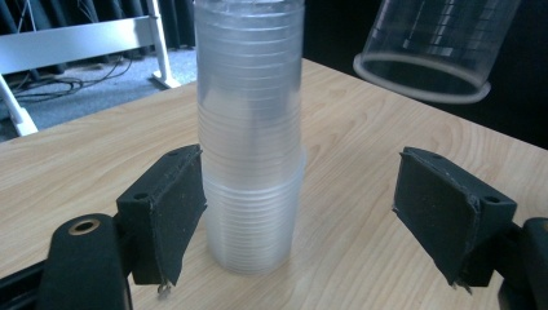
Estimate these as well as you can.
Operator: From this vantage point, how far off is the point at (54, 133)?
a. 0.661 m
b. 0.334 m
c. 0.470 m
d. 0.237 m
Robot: b.
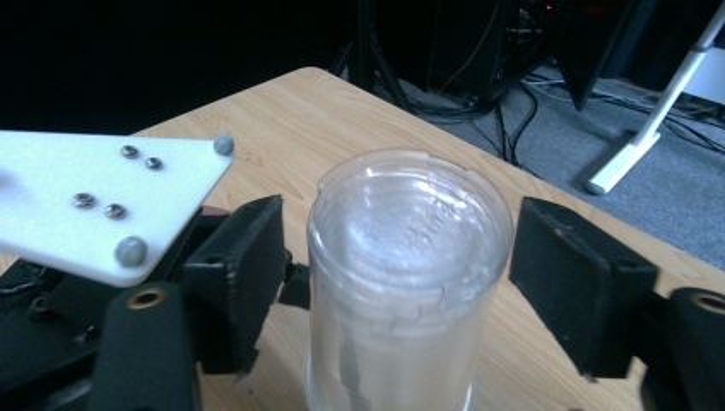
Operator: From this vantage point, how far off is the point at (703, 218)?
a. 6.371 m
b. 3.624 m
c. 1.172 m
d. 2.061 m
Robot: c.
